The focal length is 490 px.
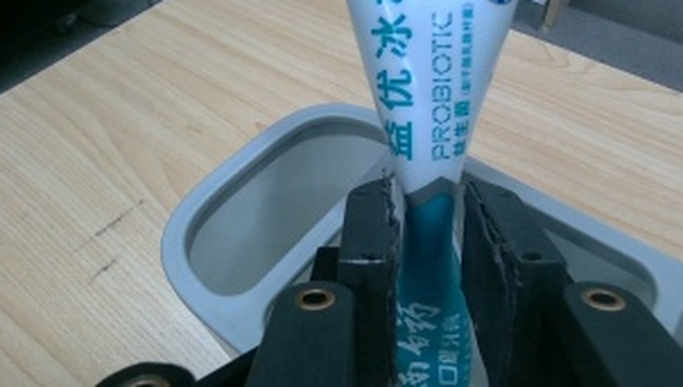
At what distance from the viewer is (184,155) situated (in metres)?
0.303

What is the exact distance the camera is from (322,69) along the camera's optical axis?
13.57 inches

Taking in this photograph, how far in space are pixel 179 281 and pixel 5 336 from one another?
0.558 ft

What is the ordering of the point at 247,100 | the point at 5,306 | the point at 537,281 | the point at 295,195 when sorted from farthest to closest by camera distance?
the point at 247,100 → the point at 5,306 → the point at 295,195 → the point at 537,281

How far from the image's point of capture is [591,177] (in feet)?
0.889

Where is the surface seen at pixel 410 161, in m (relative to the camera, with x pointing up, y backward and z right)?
(0.006, -0.085, 0.012)

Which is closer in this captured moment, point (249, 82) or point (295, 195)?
point (295, 195)

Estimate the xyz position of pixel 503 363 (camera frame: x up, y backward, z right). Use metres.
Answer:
(-0.027, -0.076, 0.026)

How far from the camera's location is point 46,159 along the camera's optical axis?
1.011 ft

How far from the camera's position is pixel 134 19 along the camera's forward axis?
39.6 centimetres

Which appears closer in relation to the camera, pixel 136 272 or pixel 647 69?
pixel 136 272

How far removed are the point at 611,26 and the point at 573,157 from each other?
1285 mm

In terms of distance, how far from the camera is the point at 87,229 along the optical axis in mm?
274

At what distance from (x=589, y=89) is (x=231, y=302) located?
0.292m

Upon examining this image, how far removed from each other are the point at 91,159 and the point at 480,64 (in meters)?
0.285

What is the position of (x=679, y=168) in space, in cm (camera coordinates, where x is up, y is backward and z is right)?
(1.5, -27.0, 19.8)

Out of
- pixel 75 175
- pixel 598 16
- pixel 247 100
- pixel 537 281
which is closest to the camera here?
pixel 537 281

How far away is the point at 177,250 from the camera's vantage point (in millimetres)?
128

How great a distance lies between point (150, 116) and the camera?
1.069 ft

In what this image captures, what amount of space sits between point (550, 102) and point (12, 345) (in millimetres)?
321

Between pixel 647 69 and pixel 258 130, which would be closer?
pixel 258 130

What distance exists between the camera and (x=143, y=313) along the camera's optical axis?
241 mm

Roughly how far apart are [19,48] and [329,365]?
1.695 meters
